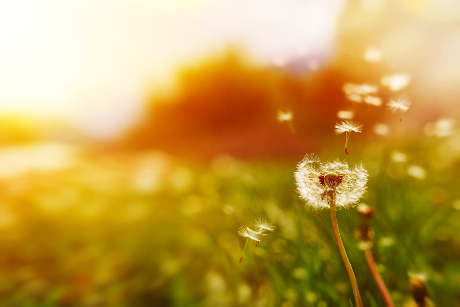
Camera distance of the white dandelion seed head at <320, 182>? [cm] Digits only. 22.9
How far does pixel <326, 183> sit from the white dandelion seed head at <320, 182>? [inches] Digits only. 0.3
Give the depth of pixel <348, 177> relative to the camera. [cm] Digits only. 23.6
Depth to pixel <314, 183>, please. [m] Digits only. 0.231
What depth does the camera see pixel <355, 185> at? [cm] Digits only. 23.9
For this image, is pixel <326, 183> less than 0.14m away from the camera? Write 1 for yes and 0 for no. 0
